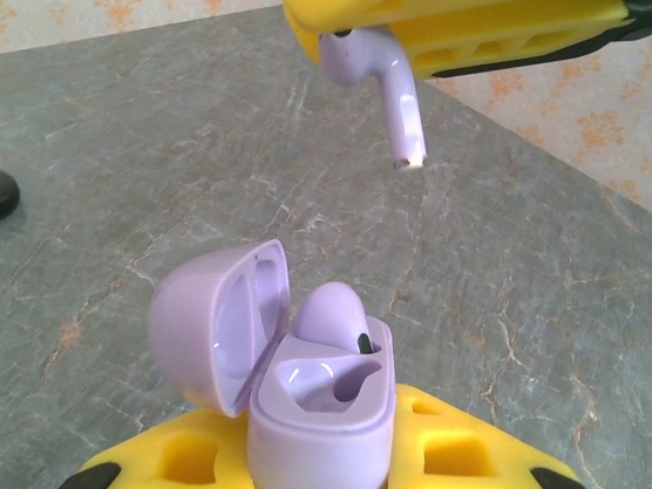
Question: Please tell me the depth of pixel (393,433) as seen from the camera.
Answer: 6.8 centimeters

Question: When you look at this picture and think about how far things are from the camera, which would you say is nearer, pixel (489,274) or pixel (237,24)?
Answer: pixel (489,274)

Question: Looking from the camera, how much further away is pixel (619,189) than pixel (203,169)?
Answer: 19.2 centimeters

